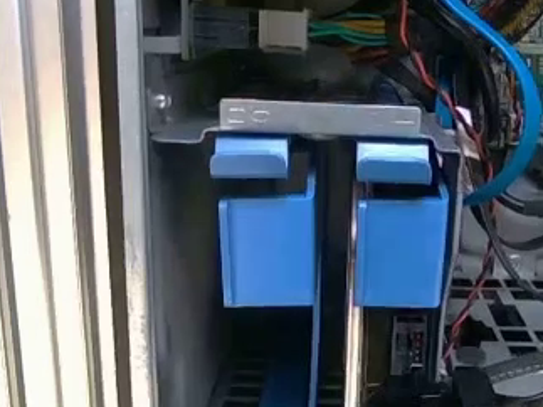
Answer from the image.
is the surface at (249, 241) behind the surface at (521, 248) depth-wise
Answer: no
is the surface at (79, 167) behind the surface at (177, 9) depth-wise
Answer: yes
is the surface at (155, 71) behind the surface at (47, 397) depth-wise
Answer: no
